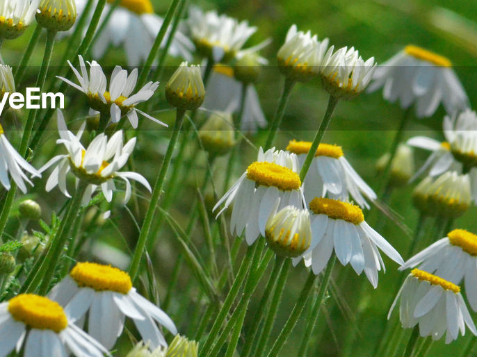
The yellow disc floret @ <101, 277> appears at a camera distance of 13.8 inches.
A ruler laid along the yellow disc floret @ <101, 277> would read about 0.6 inches.
